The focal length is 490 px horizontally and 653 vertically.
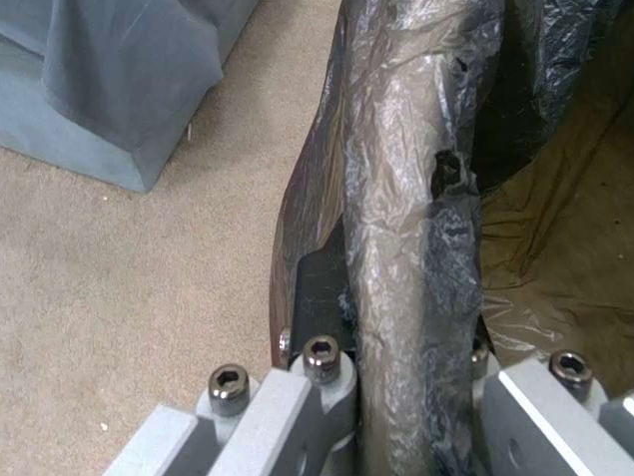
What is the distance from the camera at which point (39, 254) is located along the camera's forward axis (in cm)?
60.7

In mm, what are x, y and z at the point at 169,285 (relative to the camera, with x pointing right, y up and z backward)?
(-167, -40, -563)

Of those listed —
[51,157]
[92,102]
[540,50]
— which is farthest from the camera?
[51,157]

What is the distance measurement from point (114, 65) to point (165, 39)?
0.054 m

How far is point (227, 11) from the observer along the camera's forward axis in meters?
0.632

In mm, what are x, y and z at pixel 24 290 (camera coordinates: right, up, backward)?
(-343, -46, -585)

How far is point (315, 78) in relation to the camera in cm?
72.6

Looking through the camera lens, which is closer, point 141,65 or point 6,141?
point 141,65

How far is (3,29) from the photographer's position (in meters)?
0.466

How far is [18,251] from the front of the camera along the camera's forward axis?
614 mm

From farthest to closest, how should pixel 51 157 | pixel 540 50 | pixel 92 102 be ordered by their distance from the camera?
pixel 51 157 → pixel 92 102 → pixel 540 50

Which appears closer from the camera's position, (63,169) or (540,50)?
(540,50)

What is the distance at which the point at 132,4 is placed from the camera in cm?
46.0

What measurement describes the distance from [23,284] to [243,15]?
0.388m

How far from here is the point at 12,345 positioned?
1.806 feet

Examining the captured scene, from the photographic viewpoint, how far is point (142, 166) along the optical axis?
1.957ft

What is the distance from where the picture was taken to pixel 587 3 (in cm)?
12.6

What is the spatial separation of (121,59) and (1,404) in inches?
11.59

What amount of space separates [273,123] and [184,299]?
23.3 centimetres

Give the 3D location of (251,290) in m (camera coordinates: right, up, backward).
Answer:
(-0.075, -0.045, -0.565)

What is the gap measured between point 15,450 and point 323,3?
62.9cm

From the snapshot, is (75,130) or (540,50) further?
(75,130)

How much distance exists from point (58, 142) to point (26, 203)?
0.094 metres
